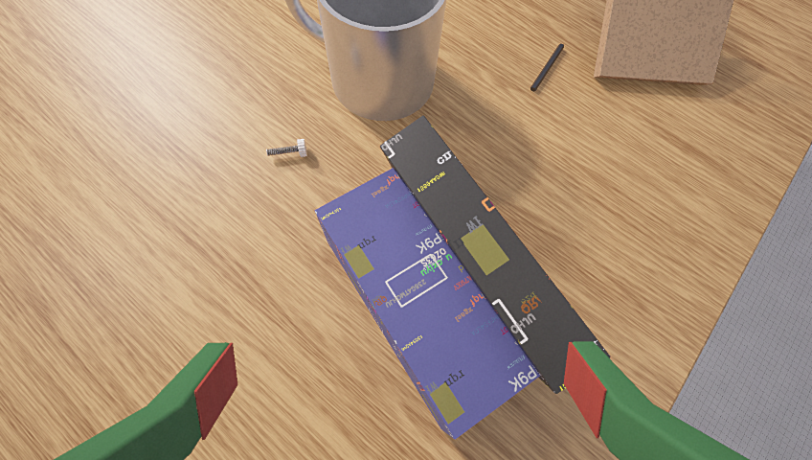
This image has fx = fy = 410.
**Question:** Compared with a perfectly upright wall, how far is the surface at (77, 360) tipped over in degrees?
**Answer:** 90

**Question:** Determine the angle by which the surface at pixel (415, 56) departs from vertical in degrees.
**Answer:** 0

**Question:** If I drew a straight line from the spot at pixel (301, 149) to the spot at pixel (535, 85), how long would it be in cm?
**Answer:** 18.3

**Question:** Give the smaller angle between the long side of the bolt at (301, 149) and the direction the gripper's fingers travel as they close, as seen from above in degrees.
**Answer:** 10

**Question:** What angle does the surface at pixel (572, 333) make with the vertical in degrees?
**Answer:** 75

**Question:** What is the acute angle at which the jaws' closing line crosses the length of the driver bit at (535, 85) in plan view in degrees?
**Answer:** 57

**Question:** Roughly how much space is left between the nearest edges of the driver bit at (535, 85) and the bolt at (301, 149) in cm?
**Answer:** 17.5

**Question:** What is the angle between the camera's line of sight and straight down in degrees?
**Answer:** 21

